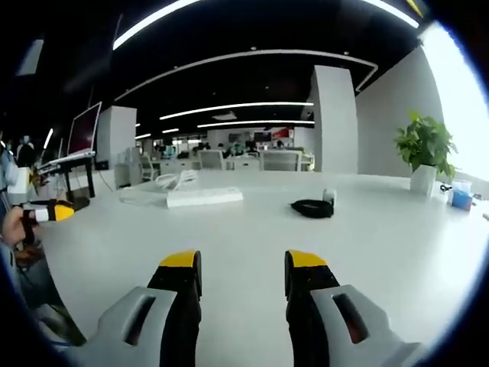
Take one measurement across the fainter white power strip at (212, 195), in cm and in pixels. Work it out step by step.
Actual size: about 21.2 cm
Edges: (166, 199), (242, 193)
Apparent size = sqrt((242 - 166)^2 + (199 - 193)^2) = 76 px
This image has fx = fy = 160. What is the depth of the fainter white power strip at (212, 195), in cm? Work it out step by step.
Depth = focal length * actual size / apparent size = 160 * 21.2 / 76 = 44.6 cm
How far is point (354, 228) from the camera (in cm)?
25.8
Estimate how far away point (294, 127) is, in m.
4.32
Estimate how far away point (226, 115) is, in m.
4.24
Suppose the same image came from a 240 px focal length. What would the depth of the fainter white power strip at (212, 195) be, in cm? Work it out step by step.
Depth = focal length * actual size / apparent size = 240 * 21.2 / 76 = 66.9 cm
